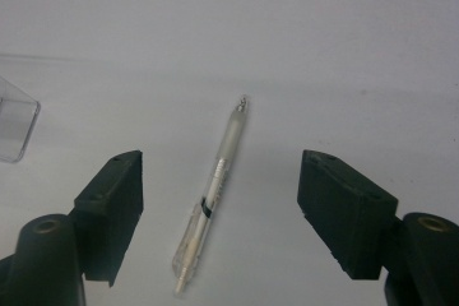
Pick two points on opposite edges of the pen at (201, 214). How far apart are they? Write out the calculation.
Actual span ≈ 14.5 cm
Opposite edges: (175, 290), (244, 96)
Span in pixels = √((244 − 175)² + (290 − 96)²) = 206 px
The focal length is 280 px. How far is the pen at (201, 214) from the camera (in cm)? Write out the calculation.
Depth = focal length × actual span ÷ span in pixels = 280 × 14.5 ÷ 206 = 19.7 cm
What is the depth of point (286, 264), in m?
0.180
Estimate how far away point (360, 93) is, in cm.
20.2
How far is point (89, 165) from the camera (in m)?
0.223
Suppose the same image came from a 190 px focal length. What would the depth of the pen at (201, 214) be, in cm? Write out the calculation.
Depth = focal length × actual span ÷ span in pixels = 190 × 14.5 ÷ 206 = 13.4 cm
